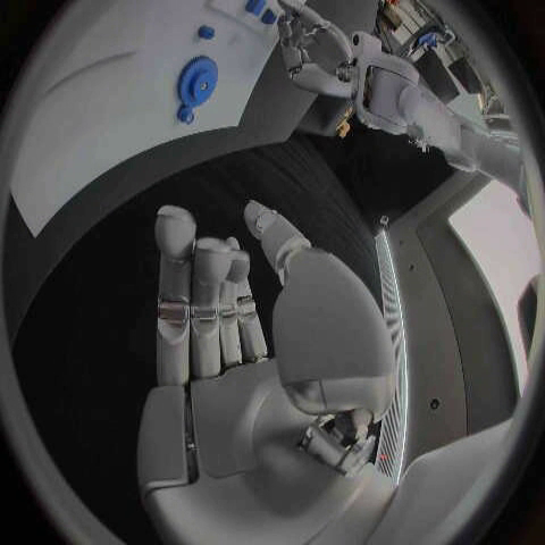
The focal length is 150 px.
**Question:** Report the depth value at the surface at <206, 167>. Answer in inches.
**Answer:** 31.7 inches

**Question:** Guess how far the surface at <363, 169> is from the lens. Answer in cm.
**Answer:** 204.0 centimeters

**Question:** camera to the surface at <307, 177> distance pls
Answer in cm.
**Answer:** 146.7 centimeters

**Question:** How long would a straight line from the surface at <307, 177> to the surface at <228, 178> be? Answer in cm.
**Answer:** 93.9 centimeters

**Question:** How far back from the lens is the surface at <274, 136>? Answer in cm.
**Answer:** 50.6 centimeters

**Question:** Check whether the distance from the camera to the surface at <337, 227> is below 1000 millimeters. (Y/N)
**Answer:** N

